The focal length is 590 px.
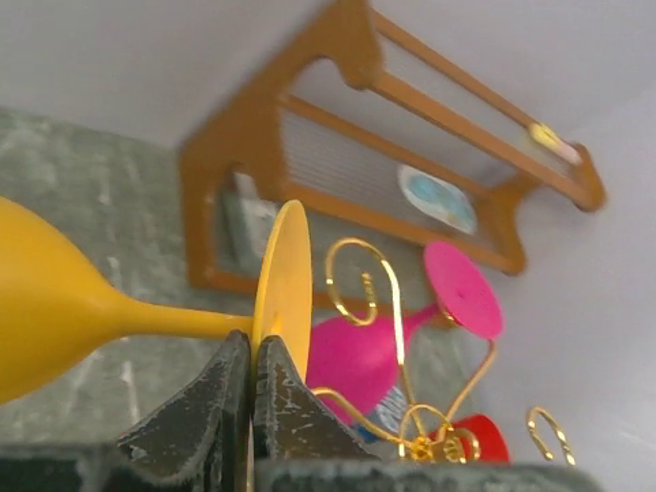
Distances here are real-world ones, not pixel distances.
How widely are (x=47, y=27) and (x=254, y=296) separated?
358mm

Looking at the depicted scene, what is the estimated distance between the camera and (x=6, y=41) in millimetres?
516

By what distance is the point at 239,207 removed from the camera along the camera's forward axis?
695 millimetres

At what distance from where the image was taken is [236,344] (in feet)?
0.414

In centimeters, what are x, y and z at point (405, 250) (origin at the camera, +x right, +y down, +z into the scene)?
(12.6, 0.8, 98.5)

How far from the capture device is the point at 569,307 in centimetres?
92.1

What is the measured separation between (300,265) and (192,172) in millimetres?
536

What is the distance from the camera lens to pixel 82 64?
56.7cm

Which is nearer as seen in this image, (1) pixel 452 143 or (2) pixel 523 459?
(1) pixel 452 143

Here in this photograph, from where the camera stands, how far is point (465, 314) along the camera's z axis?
382mm

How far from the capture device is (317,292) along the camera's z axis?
759 millimetres

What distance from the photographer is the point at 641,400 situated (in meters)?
0.840

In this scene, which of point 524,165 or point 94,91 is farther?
point 524,165

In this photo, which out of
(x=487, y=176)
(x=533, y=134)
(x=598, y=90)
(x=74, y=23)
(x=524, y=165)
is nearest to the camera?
(x=74, y=23)

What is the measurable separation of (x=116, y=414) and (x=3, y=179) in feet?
0.824

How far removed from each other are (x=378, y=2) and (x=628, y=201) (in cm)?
51.0

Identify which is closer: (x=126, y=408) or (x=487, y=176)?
(x=126, y=408)

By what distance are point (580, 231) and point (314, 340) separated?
629mm

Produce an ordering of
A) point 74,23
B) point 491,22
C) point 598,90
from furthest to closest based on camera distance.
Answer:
point 598,90 > point 491,22 > point 74,23

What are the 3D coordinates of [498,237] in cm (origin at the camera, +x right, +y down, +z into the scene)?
(25.1, -1.1, 89.7)

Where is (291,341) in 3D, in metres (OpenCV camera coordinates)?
(-0.011, 0.028, 0.171)

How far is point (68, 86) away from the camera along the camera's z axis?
58.5cm

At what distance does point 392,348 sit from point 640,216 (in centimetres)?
60.5
